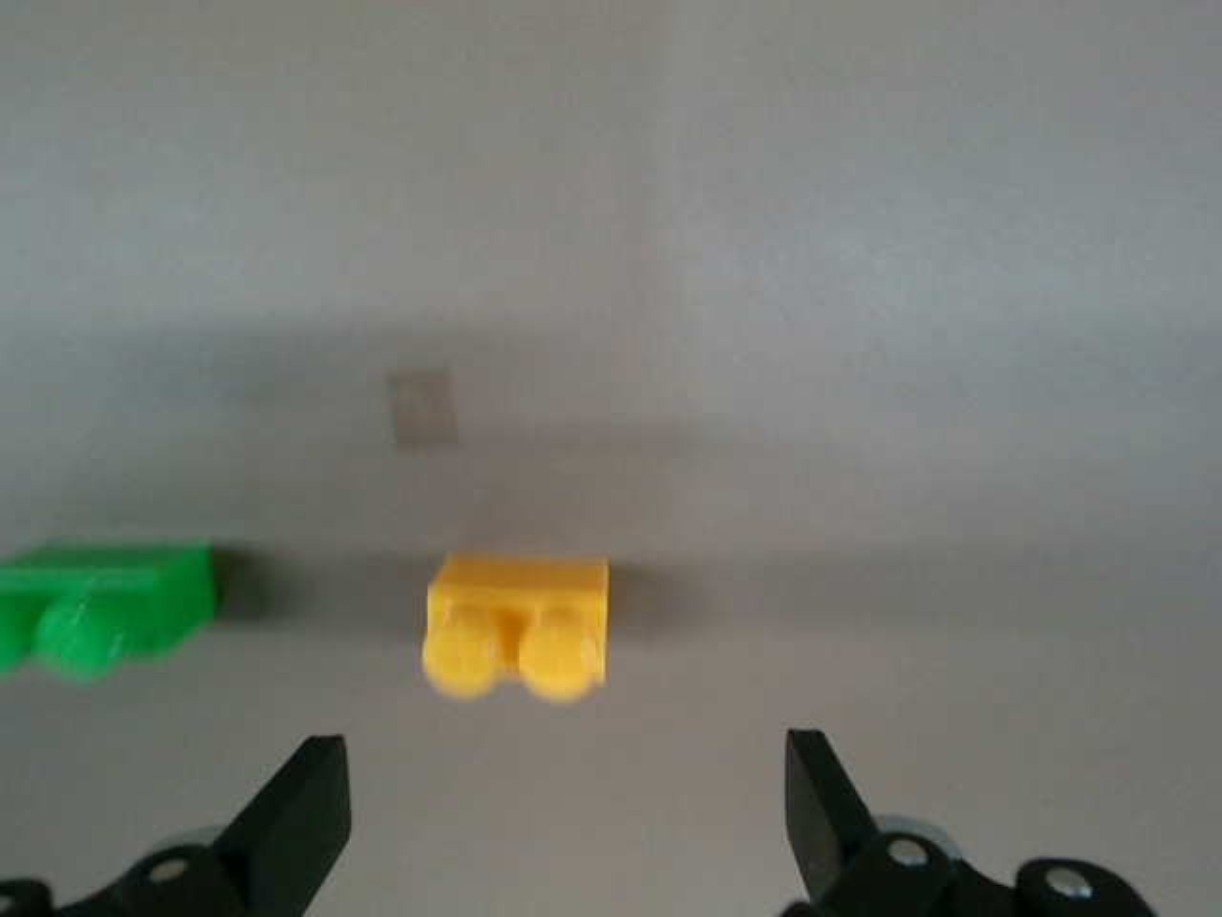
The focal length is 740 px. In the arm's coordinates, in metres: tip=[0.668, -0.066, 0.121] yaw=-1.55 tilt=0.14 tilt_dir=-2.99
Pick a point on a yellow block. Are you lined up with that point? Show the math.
Yellow block: at (514, 623)
Where the gripper would land: (584, 551)
Offset right in the picture: about -0.024 m
Offset up in the picture: about -0.014 m
Picture right, in the arm's axes = (cos(yaw), sin(yaw)) = (cos(-1.55), sin(-1.55)) = (0.021, -1.000)
Picture up, in the arm's axes = (-sin(yaw), cos(yaw)) = (1.000, 0.021)
Move = offset right * picture right + offset up * picture up = -0.024 * (0.021, -1.000) + (-0.014) * (1.000, 0.021) = (-0.015, 0.024) m
Goal = tip + move = (0.668, -0.066) + (-0.015, 0.024) = (0.653, -0.042) m
Length of the move = sqrt((-0.015)^2 + 0.024^2) = 0.028 m
Lined up (within 0.02 m)? 0.028 >= 0.02, so no
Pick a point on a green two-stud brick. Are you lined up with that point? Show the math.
Green two-stud brick: at (105, 604)
Where the gripper would land: (584, 551)
Offset right in the picture: about -0.156 m
Offset up in the picture: about 0.002 m
Picture right, in the arm's axes = (cos(yaw), sin(yaw)) = (cos(-1.55), sin(-1.55)) = (0.021, -1.000)
Picture up, in the arm's axes = (-sin(yaw), cos(yaw)) = (1.000, 0.021)
Move = offset right * picture right + offset up * picture up = -0.156 * (0.021, -1.000) + 0.002 * (1.000, 0.021) = (-0.001, 0.156) m
Goal = tip + move = (0.668, -0.066) + (-0.001, 0.156) = (0.667, 0.090) m
Length of the move = sqrt((-0.001)^2 + 0.156^2) = 0.156 m
Lined up (within 0.02 m)? 0.156 >= 0.02, so no
